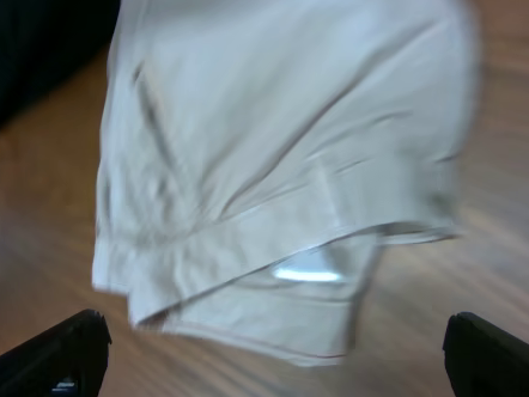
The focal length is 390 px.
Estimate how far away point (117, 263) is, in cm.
27.1
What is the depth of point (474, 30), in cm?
26.9
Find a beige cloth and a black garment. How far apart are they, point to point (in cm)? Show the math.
Beige cloth: pixel (287, 113), depth ≈ 25.5 cm
Black garment: pixel (0, 35), depth ≈ 40.6 cm
Gap across the image ≈ 32.0 cm
Depth gap = 40.6 - 25.5 = 15.1 cm
Straight-line distance = √(gap across the image² + depth gap²) = √(32.0² + 15.1²) = 35.4 cm
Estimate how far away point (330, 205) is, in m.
0.242
